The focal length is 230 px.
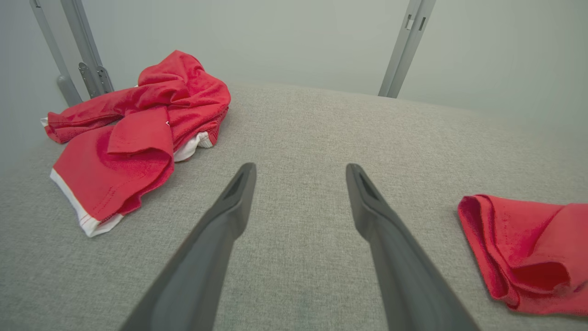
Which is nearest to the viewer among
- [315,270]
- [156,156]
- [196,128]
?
[315,270]

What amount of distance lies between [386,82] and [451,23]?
232 mm

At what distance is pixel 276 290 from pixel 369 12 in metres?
0.711

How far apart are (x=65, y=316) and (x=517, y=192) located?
1.356 ft

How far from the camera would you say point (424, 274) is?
6.1 cm

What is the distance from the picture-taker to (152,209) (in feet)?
0.602

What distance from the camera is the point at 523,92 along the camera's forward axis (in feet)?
2.477

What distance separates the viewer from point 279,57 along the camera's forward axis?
682mm

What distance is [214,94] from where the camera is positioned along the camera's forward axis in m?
0.262

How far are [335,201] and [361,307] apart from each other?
8.5cm

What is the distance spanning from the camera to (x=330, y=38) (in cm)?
65.6

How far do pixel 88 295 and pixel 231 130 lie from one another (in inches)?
7.56

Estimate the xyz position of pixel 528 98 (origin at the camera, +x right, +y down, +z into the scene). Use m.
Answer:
(0.859, -0.221, 0.769)

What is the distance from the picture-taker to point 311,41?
658 millimetres

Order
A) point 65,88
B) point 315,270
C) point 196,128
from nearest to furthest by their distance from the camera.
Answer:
1. point 315,270
2. point 196,128
3. point 65,88

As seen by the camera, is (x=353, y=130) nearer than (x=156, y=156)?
No

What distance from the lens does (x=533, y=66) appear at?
69.3 centimetres

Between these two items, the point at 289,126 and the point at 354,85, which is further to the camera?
the point at 354,85

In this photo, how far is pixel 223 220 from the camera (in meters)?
0.077

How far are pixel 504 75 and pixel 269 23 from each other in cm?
78.3

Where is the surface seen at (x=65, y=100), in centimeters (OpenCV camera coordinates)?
(-63.8, -16.4, 60.4)

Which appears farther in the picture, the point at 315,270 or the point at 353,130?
the point at 353,130

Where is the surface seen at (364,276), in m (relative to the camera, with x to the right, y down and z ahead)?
(0.053, 0.086, 0.163)
